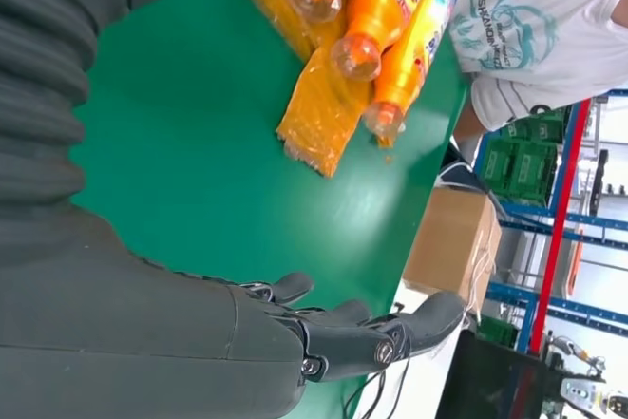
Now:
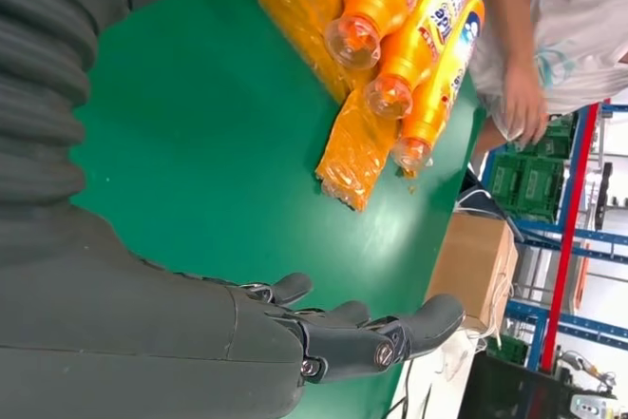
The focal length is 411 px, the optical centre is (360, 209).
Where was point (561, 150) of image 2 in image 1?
[554, 134]
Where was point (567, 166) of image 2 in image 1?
[561, 152]
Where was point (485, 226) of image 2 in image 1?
[466, 200]
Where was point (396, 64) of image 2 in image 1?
[365, 21]
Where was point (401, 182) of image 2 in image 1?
[376, 152]
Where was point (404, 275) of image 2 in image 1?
[380, 247]
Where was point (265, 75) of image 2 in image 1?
[217, 23]
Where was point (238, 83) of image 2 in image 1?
[185, 28]
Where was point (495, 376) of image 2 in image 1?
[487, 360]
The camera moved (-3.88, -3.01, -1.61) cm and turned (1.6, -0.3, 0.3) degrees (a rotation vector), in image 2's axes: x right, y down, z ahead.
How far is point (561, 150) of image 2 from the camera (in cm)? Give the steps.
Same point in image 1: (554, 134)
Lens distortion: small
Without the rotation = (554, 134) rotated by (-1.6, 0.3, -0.3) degrees = (555, 145)
Shift in x = 555 - 561 = -6 px, too small to triangulate
Estimated depth: about 266.6 cm
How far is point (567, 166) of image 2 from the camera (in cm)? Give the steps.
Same point in image 1: (561, 152)
Lens distortion: small
Without the rotation = (561, 152) rotated by (-1.6, 0.3, -0.3) degrees = (563, 162)
Shift in x = 563 - 567 = -4 px, too small to triangulate
Estimated depth: about 256.8 cm
